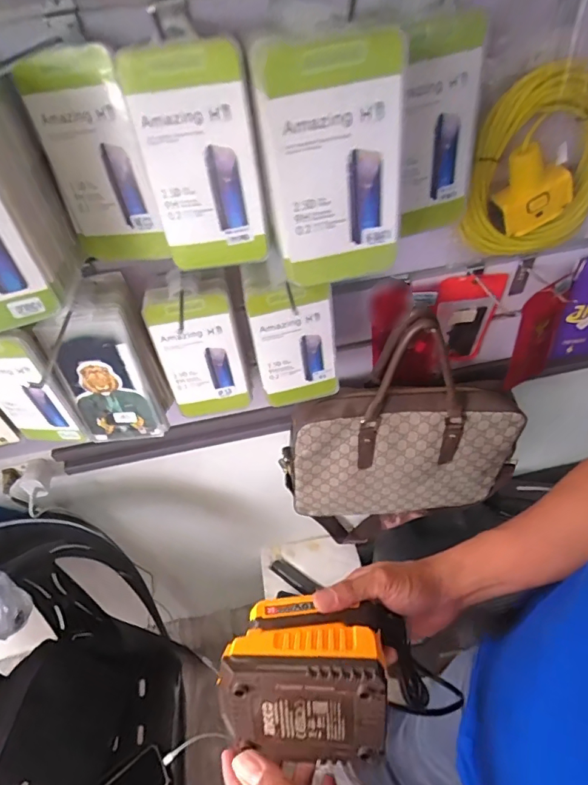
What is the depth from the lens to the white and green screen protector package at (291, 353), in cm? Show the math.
Opposite edges: (289, 285), (289, 404)
Real span parallel to the image plane ≈ 14.0 cm
Apparent span = 404 − 285 = 119 px
Focal length ≈ 450 px
Distance = focal length × real span / apparent span = 450 × 14.0 / 119 = 52.9 cm
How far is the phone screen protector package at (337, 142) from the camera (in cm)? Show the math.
Opposite edges: (323, 35), (344, 280)
Real span parallel to the image plane ≈ 18.3 cm
Apparent span = √((344 − 323)² + (280 − 35)²) = 246 px
Distance = focal length × real span / apparent span = 450 × 18.3 / 246 = 33.5 cm
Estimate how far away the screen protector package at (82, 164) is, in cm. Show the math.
Opposite edges: (56, 48), (120, 261)
Real span parallel to the image plane ≈ 19.6 cm
Apparent span = √((120 − 56)² + (261 − 48)²) = 222 px
Distance = focal length × real span / apparent span = 450 × 19.6 / 222 = 39.7 cm
